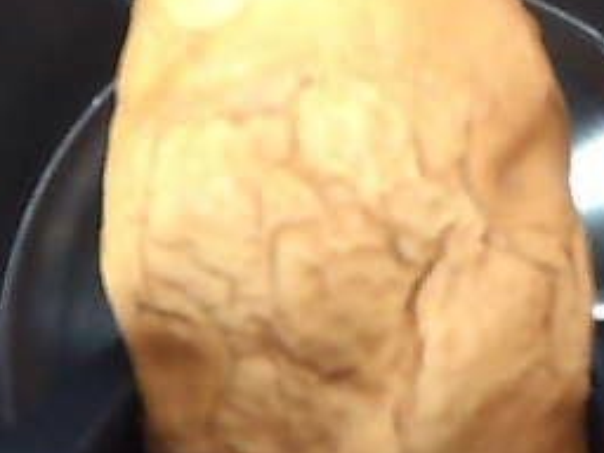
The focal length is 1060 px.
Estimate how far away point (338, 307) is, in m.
0.089
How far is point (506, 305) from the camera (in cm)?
9.3
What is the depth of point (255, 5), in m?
0.096
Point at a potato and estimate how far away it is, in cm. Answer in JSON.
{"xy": [352, 270], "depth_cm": 8.9}
